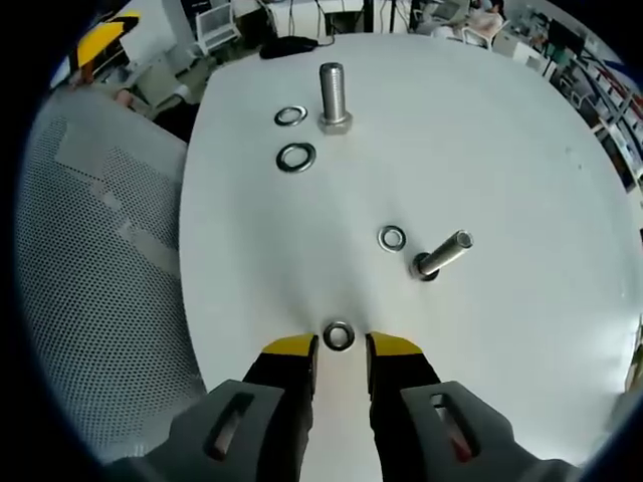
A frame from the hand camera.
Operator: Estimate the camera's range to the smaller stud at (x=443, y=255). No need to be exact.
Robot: about 94 mm
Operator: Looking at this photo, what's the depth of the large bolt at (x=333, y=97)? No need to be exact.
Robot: about 146 mm
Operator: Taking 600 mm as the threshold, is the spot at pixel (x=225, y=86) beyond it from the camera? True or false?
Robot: false
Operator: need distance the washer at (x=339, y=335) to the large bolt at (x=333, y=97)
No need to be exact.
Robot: about 178 mm
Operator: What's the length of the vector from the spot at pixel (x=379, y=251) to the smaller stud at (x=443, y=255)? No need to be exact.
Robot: about 52 mm
